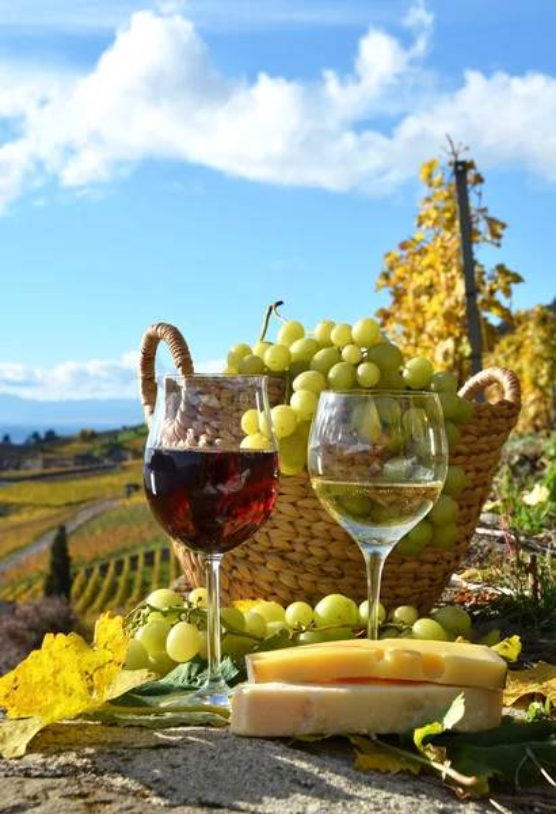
Would you say the white wine glass at (377, 468) is wider than 6 inches? Answer: No.
Longest visible extent of the grape bunch at (263, 620)? Answer: 9.1 inches.
Depth estimate for the wicker basket at (319, 540), please. Answer: 42.5 inches.
